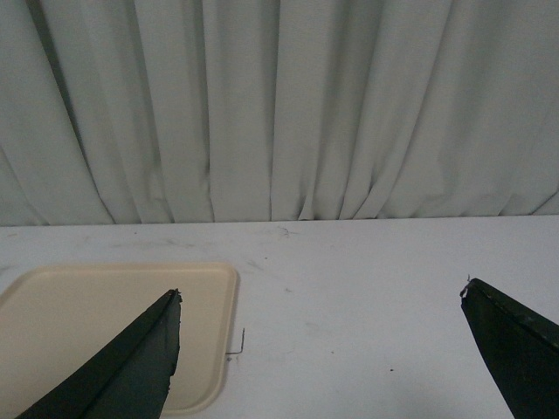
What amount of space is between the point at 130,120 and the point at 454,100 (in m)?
0.471

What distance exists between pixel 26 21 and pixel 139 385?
0.528 m

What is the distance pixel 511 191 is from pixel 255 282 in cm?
47.4

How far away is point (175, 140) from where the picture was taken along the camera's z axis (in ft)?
1.684

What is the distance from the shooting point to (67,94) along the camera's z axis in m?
0.491

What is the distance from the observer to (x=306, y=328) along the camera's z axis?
16.77 inches

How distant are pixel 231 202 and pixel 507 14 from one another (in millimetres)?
471

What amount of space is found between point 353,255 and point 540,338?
0.485m

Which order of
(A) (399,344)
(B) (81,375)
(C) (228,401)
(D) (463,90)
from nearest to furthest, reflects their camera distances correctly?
(B) (81,375) → (C) (228,401) → (A) (399,344) → (D) (463,90)

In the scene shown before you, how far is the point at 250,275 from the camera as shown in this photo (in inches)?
20.11

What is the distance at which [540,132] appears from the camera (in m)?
0.533

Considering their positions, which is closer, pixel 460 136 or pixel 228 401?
pixel 228 401

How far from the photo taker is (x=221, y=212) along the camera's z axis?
612mm

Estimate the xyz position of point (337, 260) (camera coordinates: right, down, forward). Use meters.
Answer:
(0.090, 0.073, 0.541)

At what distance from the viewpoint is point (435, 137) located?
53.8 cm

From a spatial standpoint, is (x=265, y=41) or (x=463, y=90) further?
(x=463, y=90)

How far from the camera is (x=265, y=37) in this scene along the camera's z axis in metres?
0.449

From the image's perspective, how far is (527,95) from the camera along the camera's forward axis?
49.8cm

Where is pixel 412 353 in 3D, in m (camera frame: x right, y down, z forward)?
(0.151, 0.160, 0.394)

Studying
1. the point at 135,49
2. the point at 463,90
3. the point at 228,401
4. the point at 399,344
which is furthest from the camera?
the point at 463,90

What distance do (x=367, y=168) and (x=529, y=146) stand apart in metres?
0.259

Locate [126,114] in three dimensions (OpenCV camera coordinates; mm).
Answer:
(-216, -139, 487)

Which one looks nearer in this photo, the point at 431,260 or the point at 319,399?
the point at 319,399
